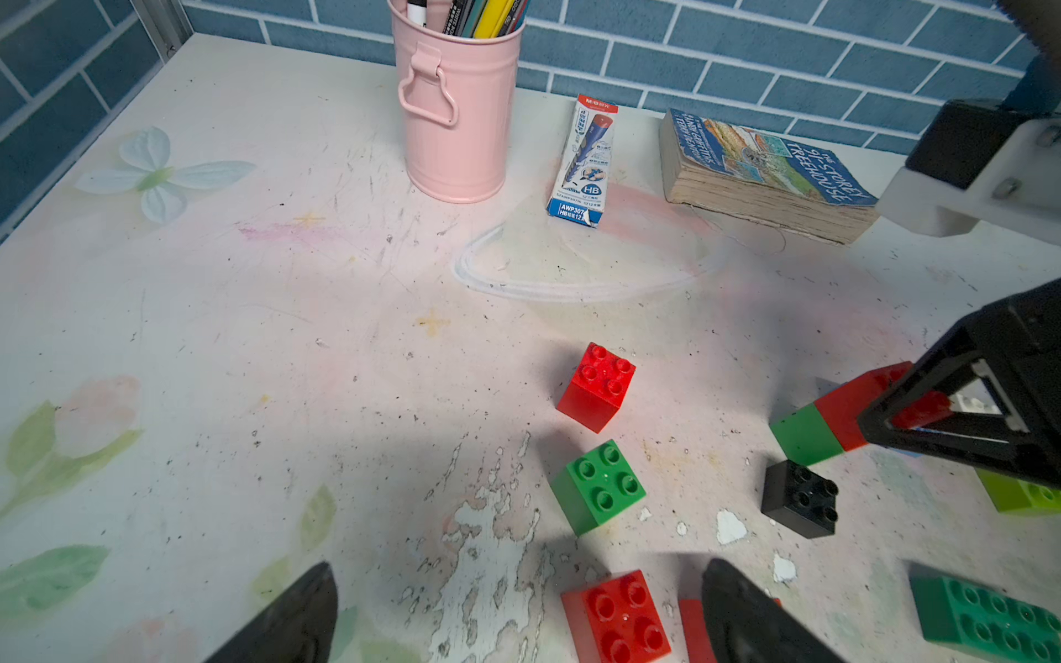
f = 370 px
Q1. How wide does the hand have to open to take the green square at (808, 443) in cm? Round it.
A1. 3 centimetres.

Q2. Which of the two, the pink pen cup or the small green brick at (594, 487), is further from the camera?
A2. The pink pen cup.

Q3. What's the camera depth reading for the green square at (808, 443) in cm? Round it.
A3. 24 centimetres.

